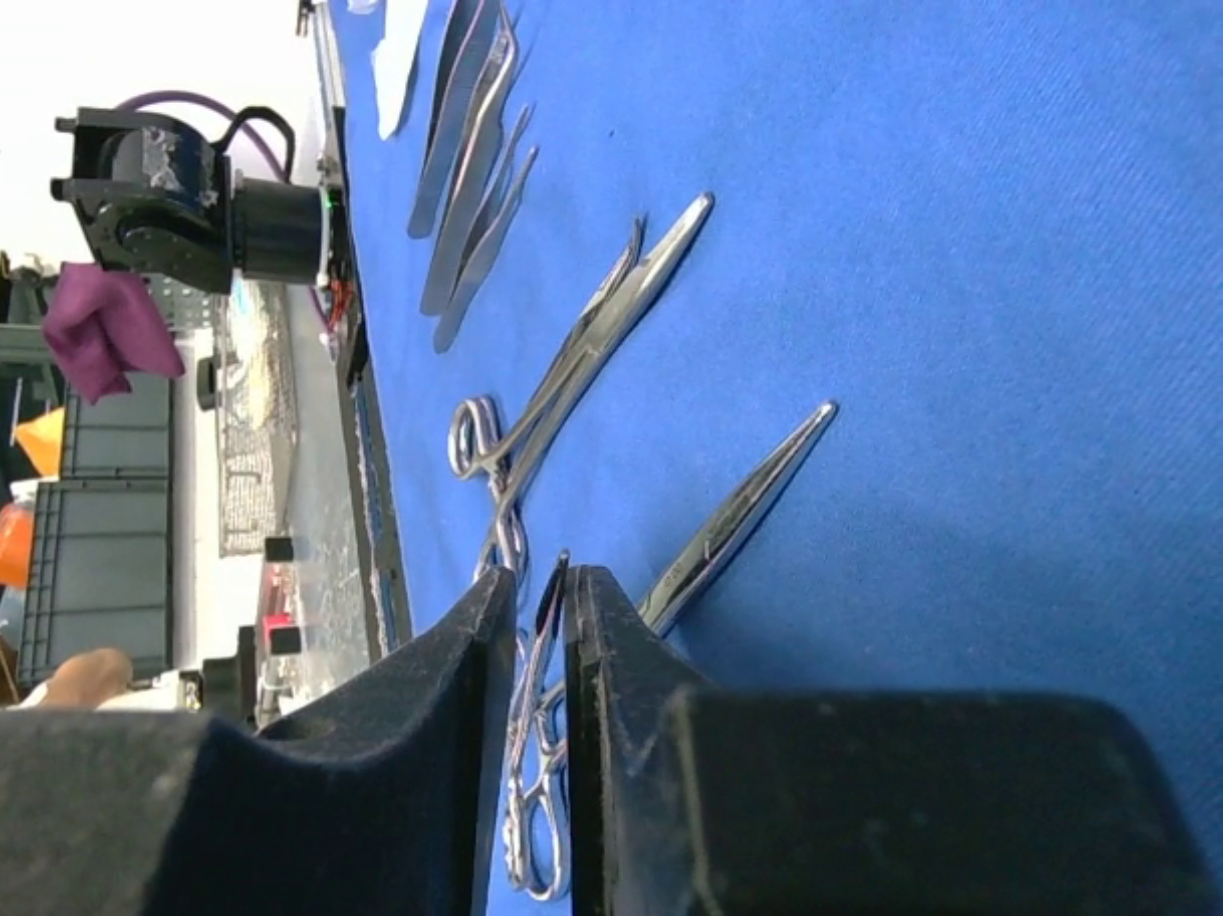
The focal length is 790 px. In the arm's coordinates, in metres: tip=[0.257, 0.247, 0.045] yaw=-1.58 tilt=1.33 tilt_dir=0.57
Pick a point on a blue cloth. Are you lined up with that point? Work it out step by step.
Blue cloth: pixel (962, 242)
Going straight down, the gripper lands at: (646, 576)
Offset right in the picture ≈ 0.078 m
Offset up in the picture ≈ 0.043 m
Picture right, in the arm's axes = (cos(yaw), sin(yaw)) = (cos(-1.58), sin(-1.58)) = (-0.009, -1.000)
Picture up, in the arm's axes = (-sin(yaw), cos(yaw)) = (1.000, -0.009)
Move = offset right × picture right + offset up × picture up = 0.078 × (-0.009, -1.000) + 0.043 × (1.000, -0.009) = (0.042, -0.078) m
Goal = tip + move = (0.257, 0.247) + (0.042, -0.078) = (0.299, 0.169) m
Length of the move = √(0.042² + (-0.078)²) = 0.089 m
Lined up (within 0.02 m)? 0.089 ≥ 0.02, so no
